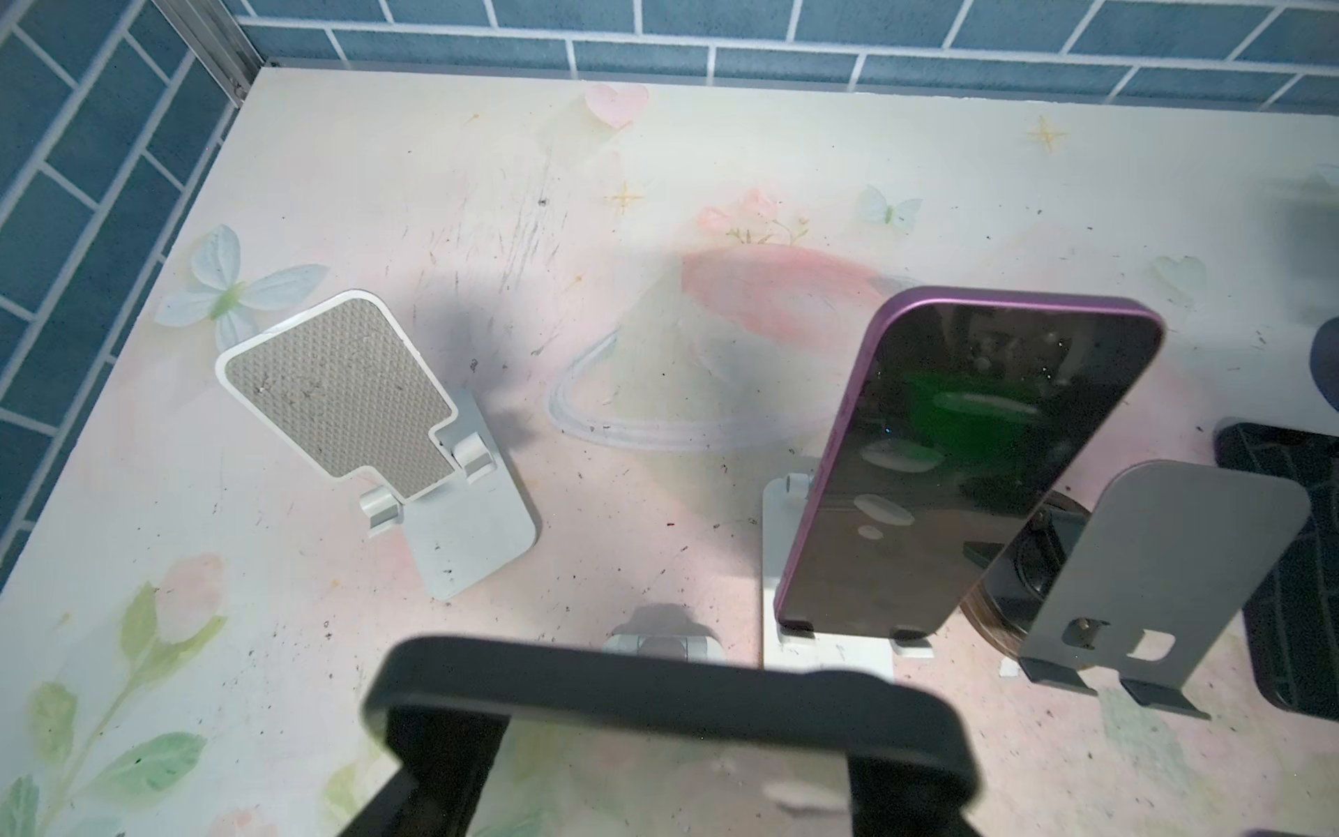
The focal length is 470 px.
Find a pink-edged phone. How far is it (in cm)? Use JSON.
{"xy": [992, 379], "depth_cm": 12.3}
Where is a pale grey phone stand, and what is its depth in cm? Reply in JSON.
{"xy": [1188, 533], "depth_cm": 17.9}
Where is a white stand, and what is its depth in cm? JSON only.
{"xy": [830, 652], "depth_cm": 24.0}
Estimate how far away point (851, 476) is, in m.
0.148
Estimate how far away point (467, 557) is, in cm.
26.0
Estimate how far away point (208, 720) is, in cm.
24.6
